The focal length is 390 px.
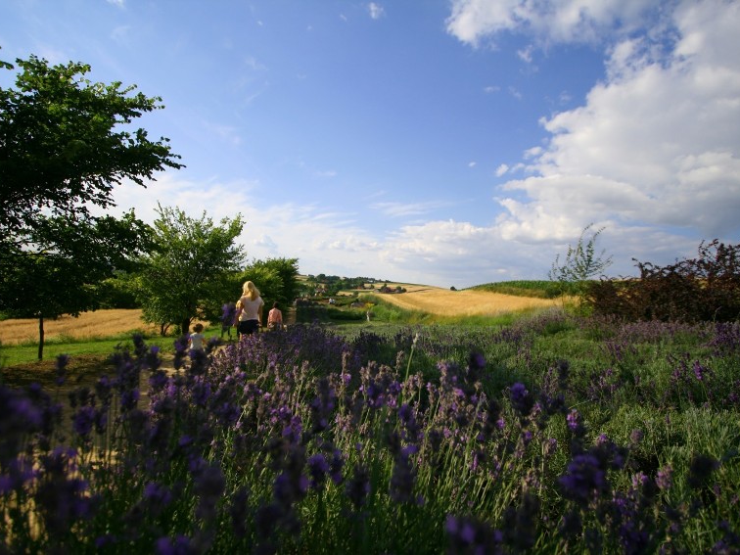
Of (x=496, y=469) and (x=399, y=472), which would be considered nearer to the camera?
(x=399, y=472)

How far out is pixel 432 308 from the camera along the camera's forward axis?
29091mm

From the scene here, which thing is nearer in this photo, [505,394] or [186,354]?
[186,354]

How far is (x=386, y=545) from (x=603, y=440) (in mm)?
1542

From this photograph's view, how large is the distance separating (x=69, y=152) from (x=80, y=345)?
15.0 metres

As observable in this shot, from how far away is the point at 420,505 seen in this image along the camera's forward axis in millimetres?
1859

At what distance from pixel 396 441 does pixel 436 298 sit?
3628cm

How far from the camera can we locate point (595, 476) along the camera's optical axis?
4.37 feet

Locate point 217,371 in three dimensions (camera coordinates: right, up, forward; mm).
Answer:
(-1846, -1147, 4744)

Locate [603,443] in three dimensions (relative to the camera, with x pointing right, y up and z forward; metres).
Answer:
(1.30, -0.93, 2.16)

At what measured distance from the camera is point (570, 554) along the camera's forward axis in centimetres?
197

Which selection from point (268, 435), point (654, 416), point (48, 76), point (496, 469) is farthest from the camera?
point (48, 76)

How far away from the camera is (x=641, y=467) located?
9.97 ft

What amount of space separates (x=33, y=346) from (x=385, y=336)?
63.1 ft

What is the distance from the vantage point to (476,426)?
8.36 feet

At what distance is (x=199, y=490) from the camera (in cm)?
139

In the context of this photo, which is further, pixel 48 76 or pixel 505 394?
pixel 48 76

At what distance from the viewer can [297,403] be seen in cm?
363

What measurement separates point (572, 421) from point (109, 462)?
276 cm

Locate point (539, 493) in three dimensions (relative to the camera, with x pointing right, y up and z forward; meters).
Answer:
(1.04, -1.32, 2.37)

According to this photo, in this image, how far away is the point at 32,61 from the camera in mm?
9290

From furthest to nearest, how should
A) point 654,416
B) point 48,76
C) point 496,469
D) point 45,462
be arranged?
point 48,76 → point 654,416 → point 496,469 → point 45,462

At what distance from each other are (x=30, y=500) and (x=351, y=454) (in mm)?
1692
